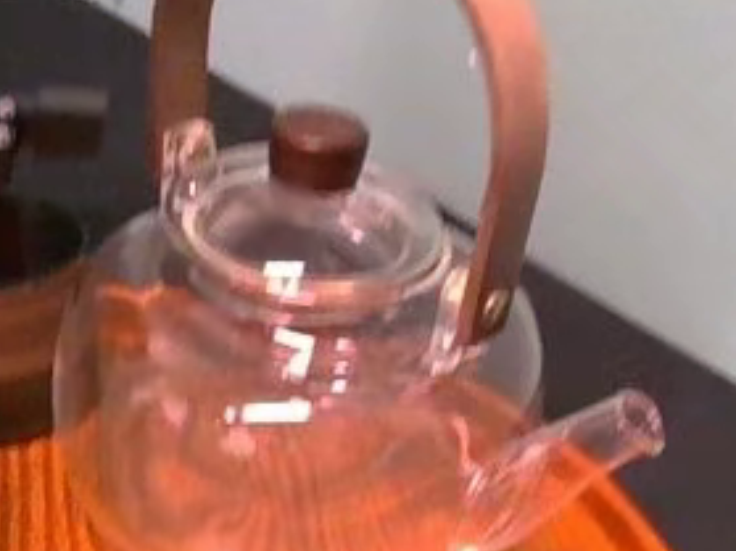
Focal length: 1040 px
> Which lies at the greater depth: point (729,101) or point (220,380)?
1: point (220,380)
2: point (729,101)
2
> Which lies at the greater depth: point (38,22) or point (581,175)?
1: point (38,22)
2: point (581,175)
1
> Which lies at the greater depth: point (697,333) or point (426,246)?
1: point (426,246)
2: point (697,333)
2
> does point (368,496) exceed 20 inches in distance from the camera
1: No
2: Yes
1
